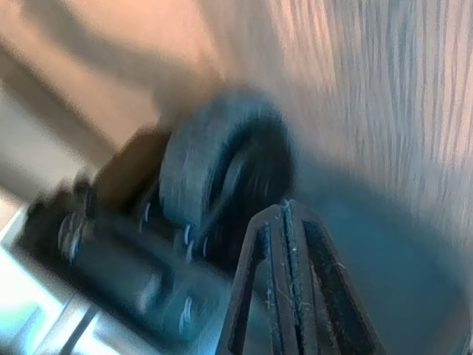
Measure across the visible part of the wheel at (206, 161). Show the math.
Real size ≈ 13.1 cm
Opposite edges: (159, 186), (283, 123)
Size in the image = √((283 − 159)² + (186 − 123)²) = 139 px
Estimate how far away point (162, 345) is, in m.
0.349
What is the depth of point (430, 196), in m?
0.415
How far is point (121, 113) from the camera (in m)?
0.799
